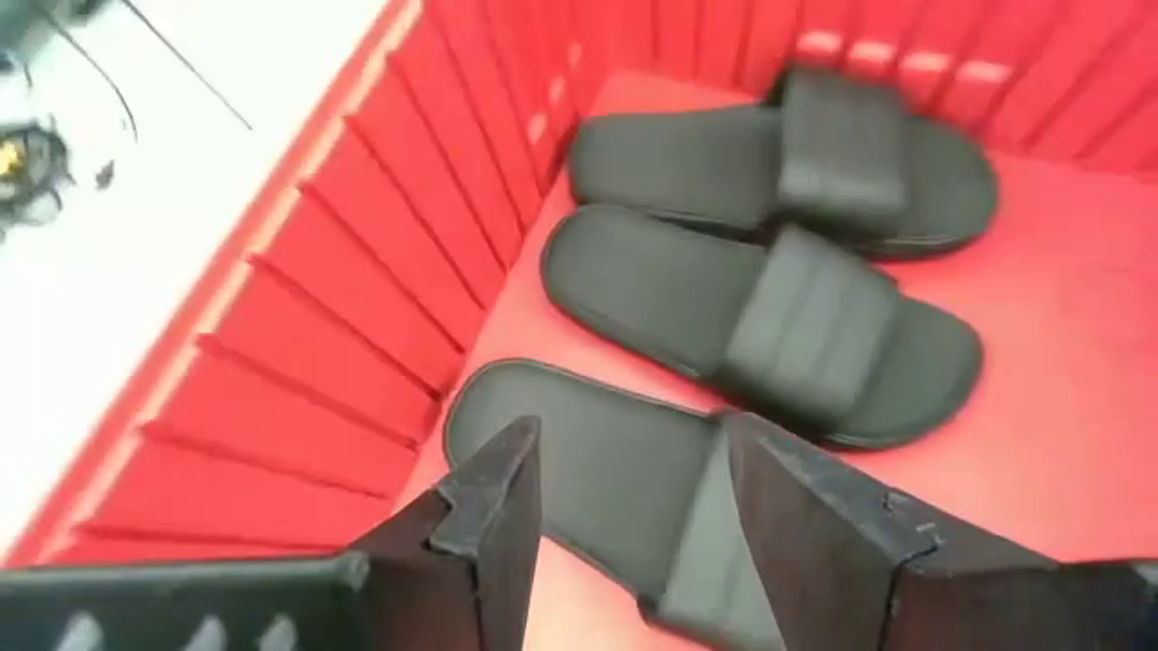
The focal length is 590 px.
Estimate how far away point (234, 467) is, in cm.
22.9
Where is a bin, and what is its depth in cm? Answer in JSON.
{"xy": [266, 440], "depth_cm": 24.2}
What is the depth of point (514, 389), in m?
0.333
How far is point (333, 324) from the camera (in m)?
0.257
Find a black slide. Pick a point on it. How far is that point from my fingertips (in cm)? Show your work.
Where the fingertips would meet: pixel (638, 434), depth ≈ 11.0 cm
Black slide: pixel (822, 160), depth ≈ 32.3 cm
Forward = object depth − fingertip depth = 32.3 − 11.0 = 21.3 cm
Right of the fingertips ≈ 12.2 cm
Down from the fingertips ≈ -11.5 cm
Total distance = √(forward² + right² + down²) = √(21.3² + 12.2² + (-11.5)²) = 27.1 cm
